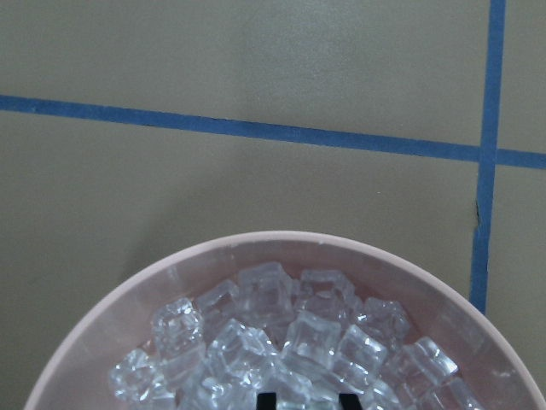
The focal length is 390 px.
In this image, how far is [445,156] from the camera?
24.4 cm

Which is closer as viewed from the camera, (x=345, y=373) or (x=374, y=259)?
(x=374, y=259)

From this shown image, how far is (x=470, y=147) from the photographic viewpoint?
244 millimetres

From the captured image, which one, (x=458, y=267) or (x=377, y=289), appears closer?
(x=377, y=289)

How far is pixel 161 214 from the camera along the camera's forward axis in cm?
24.6

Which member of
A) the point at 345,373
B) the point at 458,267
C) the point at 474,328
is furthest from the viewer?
the point at 458,267

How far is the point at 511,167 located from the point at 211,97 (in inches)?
7.56

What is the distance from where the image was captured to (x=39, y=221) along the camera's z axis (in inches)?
9.76

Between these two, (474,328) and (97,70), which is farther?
(97,70)

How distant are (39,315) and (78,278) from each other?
33 mm

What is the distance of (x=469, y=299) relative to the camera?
0.24 m

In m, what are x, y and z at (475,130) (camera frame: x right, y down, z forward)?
(0.125, -0.046, 0.245)

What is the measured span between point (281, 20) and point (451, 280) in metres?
0.20

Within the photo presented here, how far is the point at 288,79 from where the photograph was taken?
0.826 ft

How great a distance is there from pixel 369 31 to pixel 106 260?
221 millimetres

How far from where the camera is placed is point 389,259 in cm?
14.4

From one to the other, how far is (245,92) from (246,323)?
0.468 ft

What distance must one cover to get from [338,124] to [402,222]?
73mm

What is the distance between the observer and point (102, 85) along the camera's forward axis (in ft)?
0.84

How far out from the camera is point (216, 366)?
0.19 metres

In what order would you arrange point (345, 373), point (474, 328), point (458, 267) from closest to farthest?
point (474, 328) → point (345, 373) → point (458, 267)

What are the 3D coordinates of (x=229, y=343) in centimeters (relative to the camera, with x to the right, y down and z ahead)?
(-2.1, 6.6, 18.6)

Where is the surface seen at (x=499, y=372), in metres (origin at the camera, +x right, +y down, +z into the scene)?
(0.086, 0.064, 0.150)
